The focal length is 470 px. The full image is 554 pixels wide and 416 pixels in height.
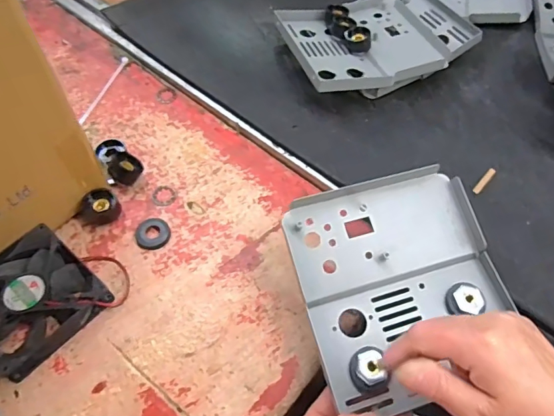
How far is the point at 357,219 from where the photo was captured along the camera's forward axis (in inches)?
15.12

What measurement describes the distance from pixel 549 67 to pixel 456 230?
0.312m

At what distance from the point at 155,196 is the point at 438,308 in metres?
0.284

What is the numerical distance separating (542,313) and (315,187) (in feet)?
0.771

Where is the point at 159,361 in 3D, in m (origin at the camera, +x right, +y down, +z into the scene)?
(-0.093, 0.122, 0.390)

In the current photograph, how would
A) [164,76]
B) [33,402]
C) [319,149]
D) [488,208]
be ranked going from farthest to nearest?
1. [164,76]
2. [319,149]
3. [488,208]
4. [33,402]

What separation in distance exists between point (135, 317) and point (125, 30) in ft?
1.195

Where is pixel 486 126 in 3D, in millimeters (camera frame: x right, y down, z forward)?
(229, -89, 491)

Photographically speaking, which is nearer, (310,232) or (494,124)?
(310,232)

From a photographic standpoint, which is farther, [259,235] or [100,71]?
[100,71]

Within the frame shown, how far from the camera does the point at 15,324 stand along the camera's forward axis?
1.308 feet

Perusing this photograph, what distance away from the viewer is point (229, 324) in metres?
0.403

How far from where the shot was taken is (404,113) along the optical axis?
0.509 m

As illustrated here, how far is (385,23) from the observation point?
1.925ft

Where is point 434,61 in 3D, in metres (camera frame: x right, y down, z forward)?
(0.183, -0.170, 0.521)

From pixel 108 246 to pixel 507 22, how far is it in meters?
0.556

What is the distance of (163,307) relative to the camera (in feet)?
1.353

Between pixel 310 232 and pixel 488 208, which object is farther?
pixel 488 208

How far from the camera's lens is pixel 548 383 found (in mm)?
240

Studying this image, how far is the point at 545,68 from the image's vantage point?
0.550 m

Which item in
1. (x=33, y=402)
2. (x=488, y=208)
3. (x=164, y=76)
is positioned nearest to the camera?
(x=33, y=402)

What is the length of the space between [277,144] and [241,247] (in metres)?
0.120

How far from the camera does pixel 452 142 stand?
1.554ft
